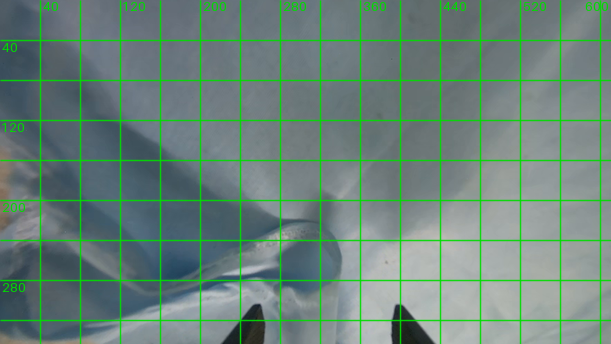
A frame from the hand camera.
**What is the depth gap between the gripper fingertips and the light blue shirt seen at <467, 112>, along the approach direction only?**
4.1 cm.

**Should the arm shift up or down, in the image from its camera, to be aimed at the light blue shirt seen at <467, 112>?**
Up.

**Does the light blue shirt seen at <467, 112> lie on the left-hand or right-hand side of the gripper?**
Right.

